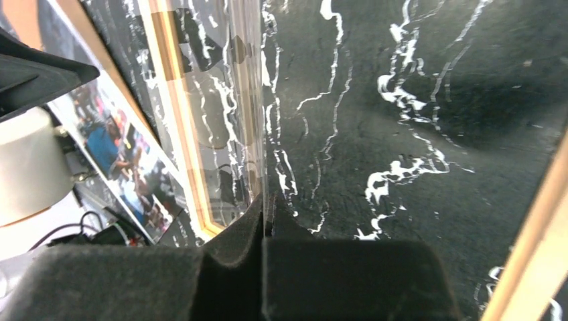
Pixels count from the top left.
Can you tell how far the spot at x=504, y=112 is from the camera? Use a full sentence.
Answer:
Relative to the camera, the spot at x=504, y=112 sits at a depth of 146 mm.
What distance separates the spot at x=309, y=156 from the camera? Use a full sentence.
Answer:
The camera is separated from the spot at x=309, y=156 by 239 mm.
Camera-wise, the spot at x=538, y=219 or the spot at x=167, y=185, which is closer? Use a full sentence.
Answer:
The spot at x=538, y=219 and the spot at x=167, y=185 differ in depth, and the closer of them is the spot at x=538, y=219.
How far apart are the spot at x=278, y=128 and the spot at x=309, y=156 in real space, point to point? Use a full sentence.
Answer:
distance from the spot at x=278, y=128 to the spot at x=309, y=156 is roughly 36 mm
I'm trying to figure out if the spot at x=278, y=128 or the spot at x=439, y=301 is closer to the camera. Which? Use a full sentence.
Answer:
From the camera's viewpoint, the closer of the spot at x=278, y=128 and the spot at x=439, y=301 is the spot at x=439, y=301.
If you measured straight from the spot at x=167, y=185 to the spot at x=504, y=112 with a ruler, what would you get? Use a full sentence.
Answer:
Taking depth into account, the spot at x=167, y=185 and the spot at x=504, y=112 are 398 mm apart.
